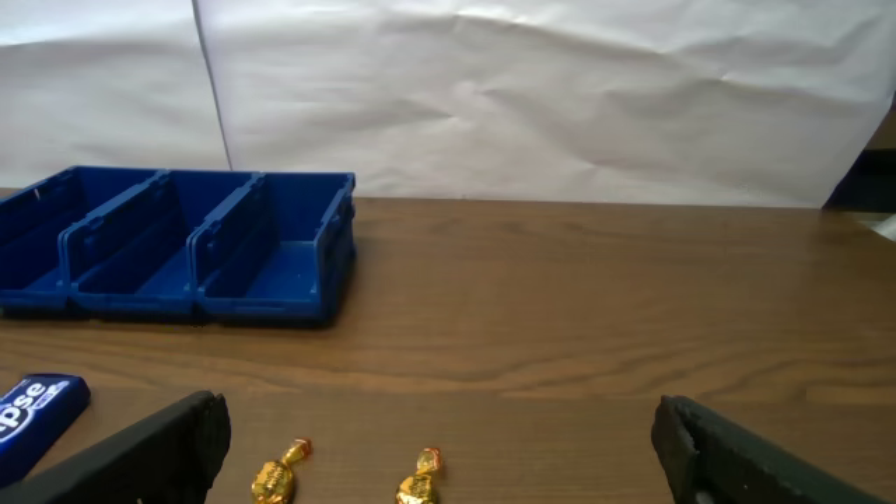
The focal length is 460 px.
Input: In which direction and by how much should the end effector translate sideways to align with the gold candy at pixel (275, 480)? Use m. Tell me briefly.
Output: 0.10 metres to the left to line up with the gold candy at pixel (275, 480).
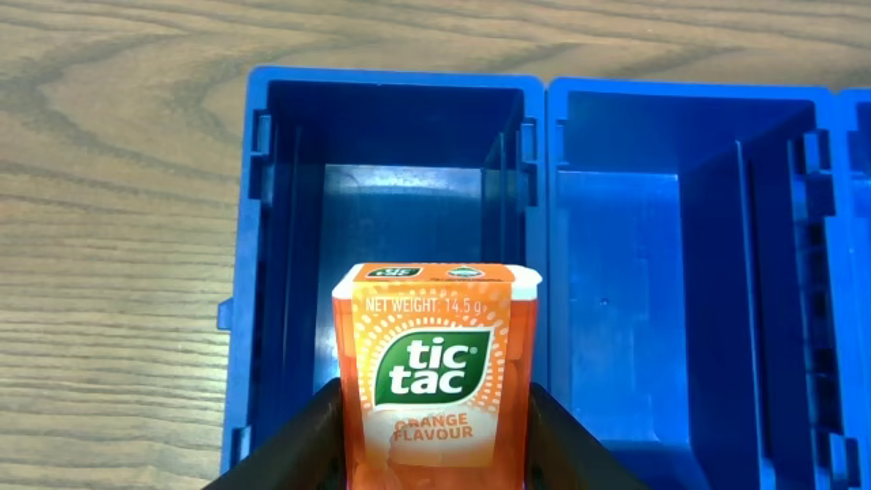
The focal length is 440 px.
Input: In which direction and by how much should the end effector translate sideways to align with the blue tray at pixel (685, 217)? Use m. Tell me briefly.
Output: 0.12 metres to the right to line up with the blue tray at pixel (685, 217).
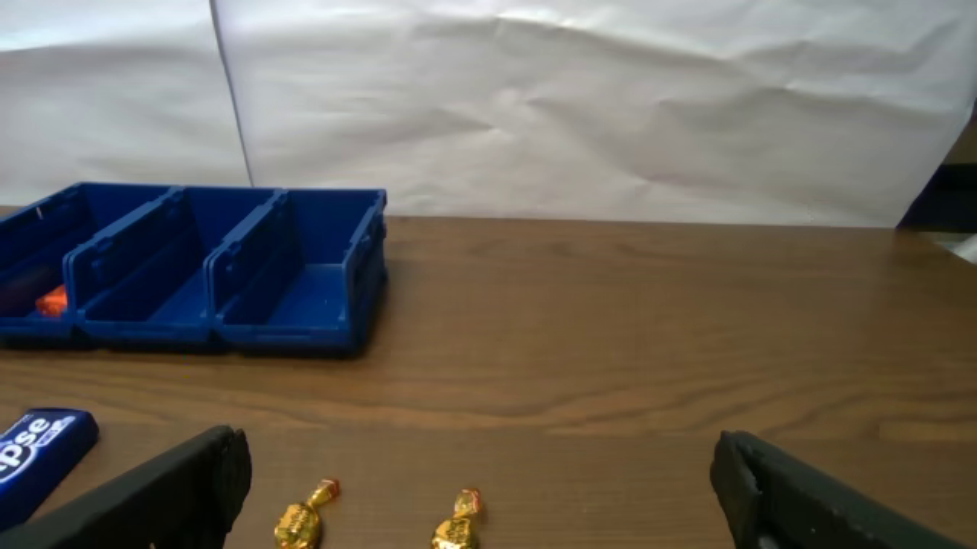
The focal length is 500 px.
Input: In which direction and by how much should the end effector translate sideways to align with the gold candy at pixel (299, 523)? Use m. Tell me briefly.
Output: 0.10 metres to the left to line up with the gold candy at pixel (299, 523).
